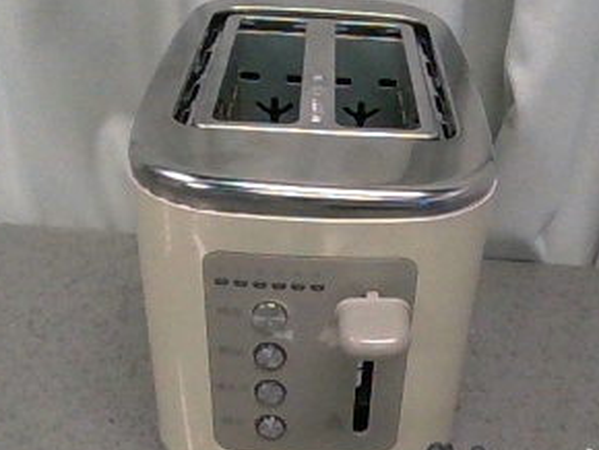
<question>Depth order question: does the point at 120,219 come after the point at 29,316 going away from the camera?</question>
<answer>Yep.</answer>
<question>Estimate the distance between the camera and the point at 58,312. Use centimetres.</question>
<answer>54.8</answer>
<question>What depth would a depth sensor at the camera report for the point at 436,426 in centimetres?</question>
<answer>37.9</answer>
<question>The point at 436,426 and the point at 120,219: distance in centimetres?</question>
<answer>34.4</answer>
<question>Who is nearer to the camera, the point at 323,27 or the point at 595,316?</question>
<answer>point at 323,27</answer>
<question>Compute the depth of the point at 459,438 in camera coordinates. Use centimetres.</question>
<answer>44.8</answer>
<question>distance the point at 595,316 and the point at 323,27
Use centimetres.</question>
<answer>27.3</answer>
